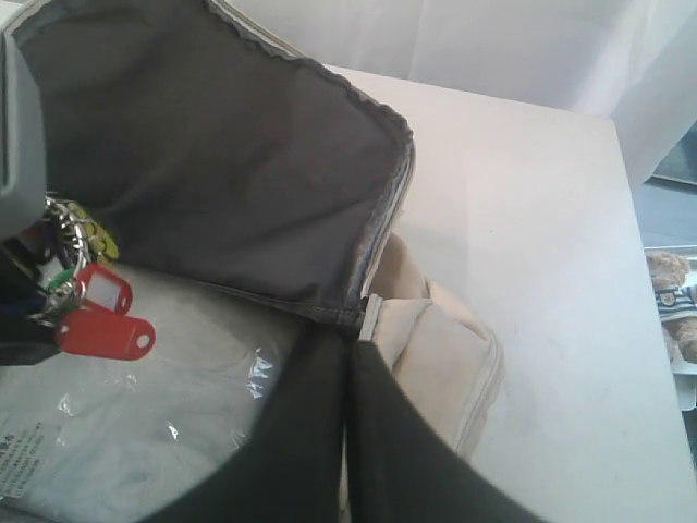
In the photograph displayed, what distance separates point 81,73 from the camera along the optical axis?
34.8 centimetres

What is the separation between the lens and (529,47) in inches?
28.08

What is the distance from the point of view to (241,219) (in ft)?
1.375

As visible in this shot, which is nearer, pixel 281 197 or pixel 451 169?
pixel 281 197

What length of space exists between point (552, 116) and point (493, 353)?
465 millimetres

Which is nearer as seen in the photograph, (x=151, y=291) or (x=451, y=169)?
(x=151, y=291)

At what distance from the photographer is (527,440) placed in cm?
43.4

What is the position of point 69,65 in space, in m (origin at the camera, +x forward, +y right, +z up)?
(0.340, -0.175, 0.110)

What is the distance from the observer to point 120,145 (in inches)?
15.64

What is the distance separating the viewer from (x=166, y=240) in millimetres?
402

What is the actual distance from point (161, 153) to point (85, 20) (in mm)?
112

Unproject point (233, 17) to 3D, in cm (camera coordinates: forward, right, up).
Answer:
(40.9, -8.6, 16.9)

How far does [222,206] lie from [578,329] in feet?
1.115

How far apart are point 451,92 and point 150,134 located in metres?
0.418

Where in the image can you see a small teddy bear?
(671,294)

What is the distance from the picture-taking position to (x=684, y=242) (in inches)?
59.70

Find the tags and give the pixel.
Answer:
(98, 304)

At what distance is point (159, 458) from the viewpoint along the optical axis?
339 mm

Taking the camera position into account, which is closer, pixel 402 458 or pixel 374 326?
pixel 402 458
